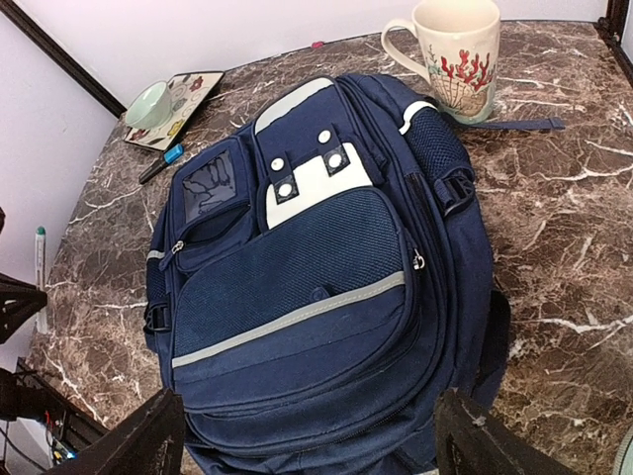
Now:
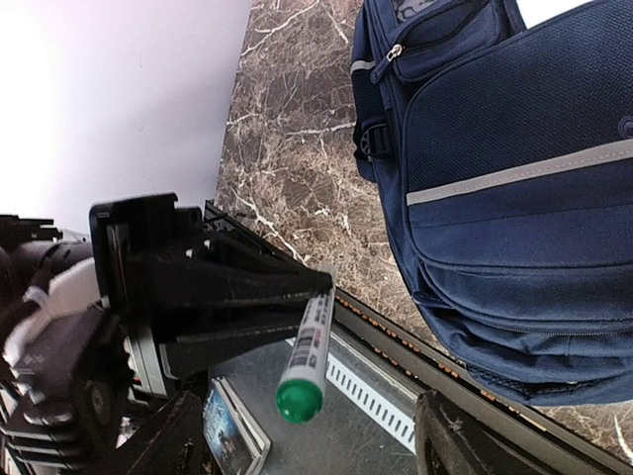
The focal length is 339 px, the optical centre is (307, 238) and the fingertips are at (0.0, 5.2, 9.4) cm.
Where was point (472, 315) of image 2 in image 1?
[223, 449]
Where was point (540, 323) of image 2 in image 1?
[269, 446]
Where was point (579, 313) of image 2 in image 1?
[295, 433]
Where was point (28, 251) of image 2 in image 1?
out of view
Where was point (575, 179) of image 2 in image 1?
[279, 336]
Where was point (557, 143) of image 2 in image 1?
[271, 313]
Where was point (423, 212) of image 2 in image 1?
[183, 372]
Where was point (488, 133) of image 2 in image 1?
[230, 309]
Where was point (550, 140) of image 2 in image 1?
[268, 310]
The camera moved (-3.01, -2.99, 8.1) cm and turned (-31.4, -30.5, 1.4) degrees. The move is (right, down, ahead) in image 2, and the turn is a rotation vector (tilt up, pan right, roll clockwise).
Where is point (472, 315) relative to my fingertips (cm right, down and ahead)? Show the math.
Match in image 1: (223, 449)
Lens distortion: too large to triangulate
Estimated depth: about 20.3 cm
Right of the camera: about 10.9 cm
Down from the camera: about 5.1 cm
Offset = (right, down, depth) - fingertips = (10.9, 5.1, 20.3) - (0.0, 5.2, 9.4) = (10.9, -0.1, 10.9) cm
Between the fingers? no
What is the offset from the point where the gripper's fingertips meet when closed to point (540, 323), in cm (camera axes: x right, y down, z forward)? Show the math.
Match in image 1: (269, 446)
Lens distortion: too large to triangulate
Estimated depth: about 15.7 cm
Right of the camera: about 13.2 cm
Down from the camera: about 4.8 cm
Offset = (right, down, depth) - fingertips = (13.2, 4.8, 15.7) - (0.0, 5.2, 9.4) = (13.2, -0.4, 6.3) cm
Between the fingers? no
